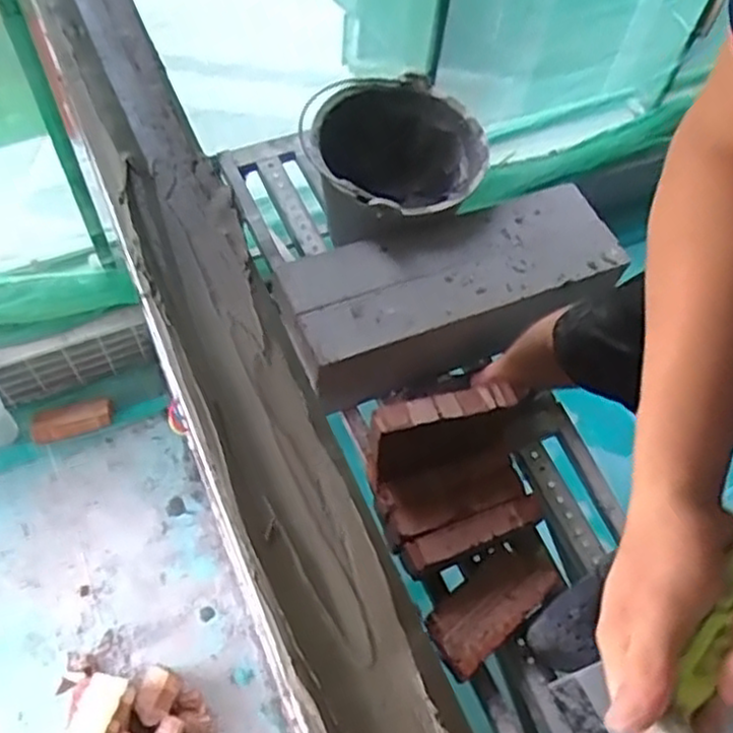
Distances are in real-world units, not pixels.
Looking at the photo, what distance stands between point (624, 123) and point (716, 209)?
244.4cm

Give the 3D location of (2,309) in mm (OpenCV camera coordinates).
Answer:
(-946, -149, 1929)

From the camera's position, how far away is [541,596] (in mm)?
1136

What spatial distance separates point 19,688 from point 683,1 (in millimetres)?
2802

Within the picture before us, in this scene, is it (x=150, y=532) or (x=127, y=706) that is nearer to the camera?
(x=127, y=706)

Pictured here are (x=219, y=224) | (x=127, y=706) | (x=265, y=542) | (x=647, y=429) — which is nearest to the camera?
(x=647, y=429)

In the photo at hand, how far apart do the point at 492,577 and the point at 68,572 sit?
1284mm

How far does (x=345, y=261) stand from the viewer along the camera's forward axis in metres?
1.21

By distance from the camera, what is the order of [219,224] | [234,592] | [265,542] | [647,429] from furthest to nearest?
[234,592] > [219,224] > [265,542] > [647,429]

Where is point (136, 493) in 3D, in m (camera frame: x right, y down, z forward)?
(-0.644, 0.357, 2.078)

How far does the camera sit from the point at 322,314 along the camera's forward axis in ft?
3.82

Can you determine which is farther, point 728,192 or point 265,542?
point 265,542

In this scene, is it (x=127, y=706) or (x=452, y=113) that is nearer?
(x=452, y=113)

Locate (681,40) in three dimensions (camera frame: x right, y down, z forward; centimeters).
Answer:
(106.8, -110.6, 251.5)

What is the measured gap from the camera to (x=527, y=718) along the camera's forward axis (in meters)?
1.15

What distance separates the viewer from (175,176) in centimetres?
68.6

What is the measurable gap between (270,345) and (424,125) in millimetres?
932

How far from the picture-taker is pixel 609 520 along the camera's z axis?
1263mm

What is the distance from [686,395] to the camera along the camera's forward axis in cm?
41.6

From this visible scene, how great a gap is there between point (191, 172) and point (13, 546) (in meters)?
1.63

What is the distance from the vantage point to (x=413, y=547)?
1102 millimetres

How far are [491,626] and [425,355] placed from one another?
17.32 inches

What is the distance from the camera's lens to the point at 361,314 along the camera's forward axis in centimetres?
118.1
